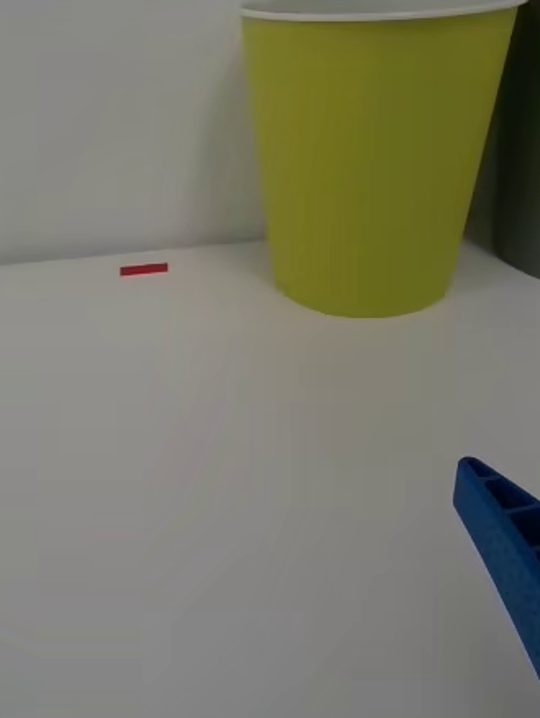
<question>Of point (28,202) and point (317,230), which one is farther from the camera?</question>
<answer>point (28,202)</answer>
<question>For this image, determine the depth of point (334,254). (in m) Round it.</question>
<answer>0.50</answer>
<question>Give a pixel on the light green bin, and its distance along the optical axis in m.</question>
<answer>(376,159), 0.45 m</answer>
